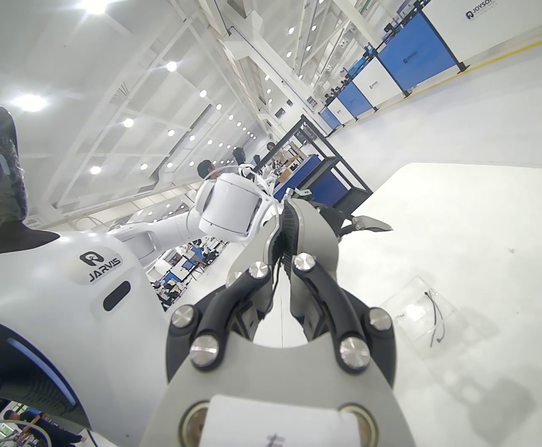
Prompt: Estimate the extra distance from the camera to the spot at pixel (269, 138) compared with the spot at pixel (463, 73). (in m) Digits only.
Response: 3.47

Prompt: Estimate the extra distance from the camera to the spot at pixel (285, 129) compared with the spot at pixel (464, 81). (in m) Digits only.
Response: 3.43

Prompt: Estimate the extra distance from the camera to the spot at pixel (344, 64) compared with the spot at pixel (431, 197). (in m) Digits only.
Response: 4.57

